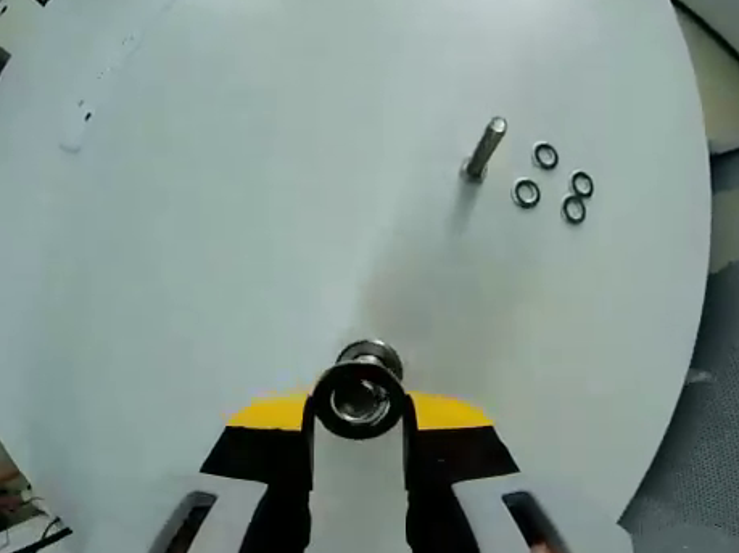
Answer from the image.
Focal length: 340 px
Which is at less depth: point (541,391) or point (155,63)?
=> Point (541,391)
Which is closer to the camera if you compare point (124,375) and point (390,378)?
=> Point (390,378)
Depth reading at point (490,65) (cm)?
=> Approximately 19.5 cm
Let me know whether point (374,114) is farther from the camera than 10 cm. Return a boolean.
=> True
How far back from the lens is point (487,192) (cm)?
=> Approximately 19.0 cm
Can you estimate how far point (490,65) is from point (390,378) (cm)?
=> Approximately 21.3 cm
